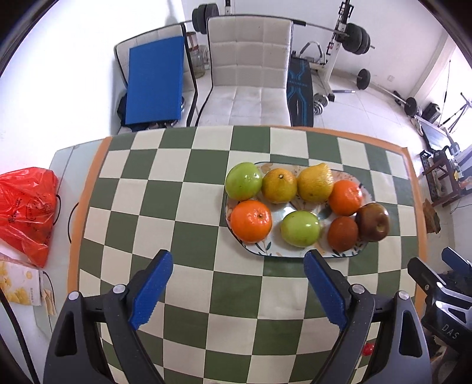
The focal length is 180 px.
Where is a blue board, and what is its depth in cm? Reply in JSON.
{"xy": [154, 81], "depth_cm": 63.4}
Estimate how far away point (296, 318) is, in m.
0.24
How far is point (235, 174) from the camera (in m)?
0.25
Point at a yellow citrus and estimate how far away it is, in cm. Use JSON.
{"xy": [279, 185], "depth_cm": 25.4}
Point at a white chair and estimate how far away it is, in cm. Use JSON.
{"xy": [250, 74], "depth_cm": 76.1}
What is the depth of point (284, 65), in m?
0.68
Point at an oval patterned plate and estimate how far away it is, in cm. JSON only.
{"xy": [298, 252], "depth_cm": 25.6}
